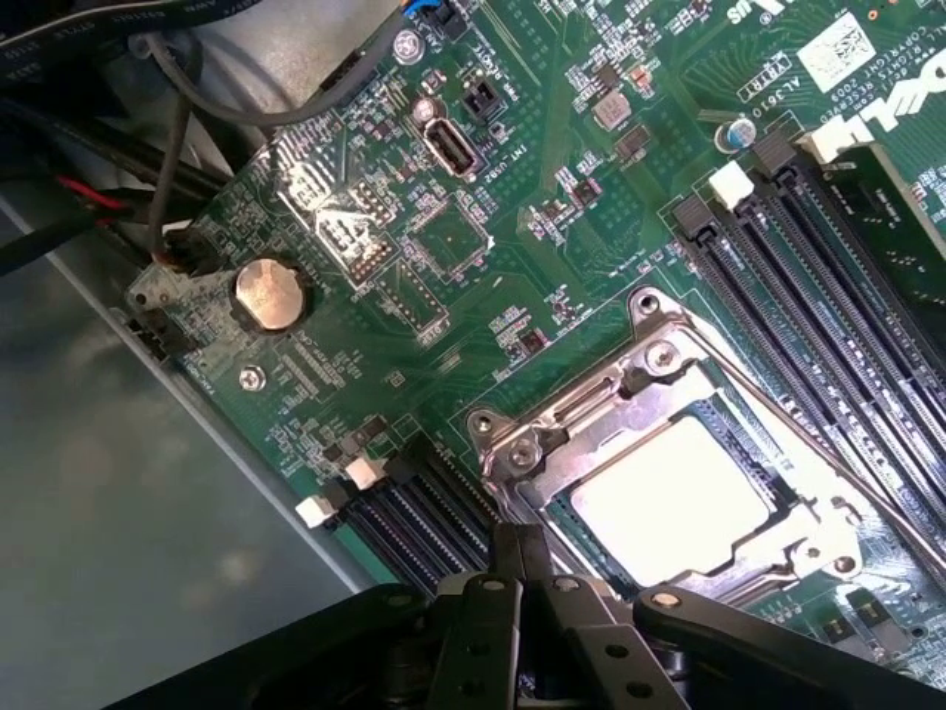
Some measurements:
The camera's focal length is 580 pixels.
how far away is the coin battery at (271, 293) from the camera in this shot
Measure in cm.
16.2 cm
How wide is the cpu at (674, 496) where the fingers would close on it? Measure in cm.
4.3 cm
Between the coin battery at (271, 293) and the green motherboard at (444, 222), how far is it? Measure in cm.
5.2 cm
